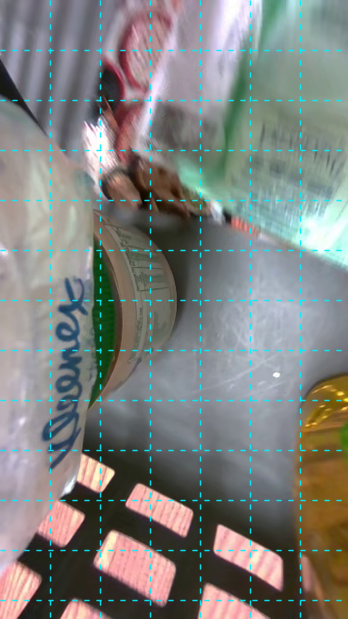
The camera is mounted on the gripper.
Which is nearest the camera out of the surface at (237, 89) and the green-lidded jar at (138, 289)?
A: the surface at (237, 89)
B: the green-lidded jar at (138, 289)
A
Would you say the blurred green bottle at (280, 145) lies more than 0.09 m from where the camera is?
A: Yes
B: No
B
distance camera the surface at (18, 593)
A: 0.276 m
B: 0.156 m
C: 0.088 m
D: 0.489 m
C
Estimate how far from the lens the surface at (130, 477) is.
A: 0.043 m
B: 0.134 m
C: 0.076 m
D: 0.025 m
B
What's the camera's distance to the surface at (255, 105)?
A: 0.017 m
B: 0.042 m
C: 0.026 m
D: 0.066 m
D
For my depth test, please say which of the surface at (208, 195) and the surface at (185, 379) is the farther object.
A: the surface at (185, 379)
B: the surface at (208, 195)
A
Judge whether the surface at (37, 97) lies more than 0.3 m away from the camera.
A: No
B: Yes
A
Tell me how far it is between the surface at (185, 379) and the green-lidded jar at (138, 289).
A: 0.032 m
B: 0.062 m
B
